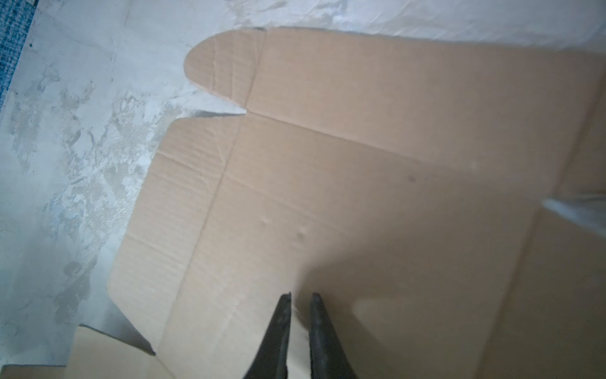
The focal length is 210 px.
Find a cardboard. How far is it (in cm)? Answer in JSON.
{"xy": [369, 191], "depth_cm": 9.8}
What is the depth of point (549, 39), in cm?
8.2
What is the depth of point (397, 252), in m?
0.092
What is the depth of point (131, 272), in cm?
15.2
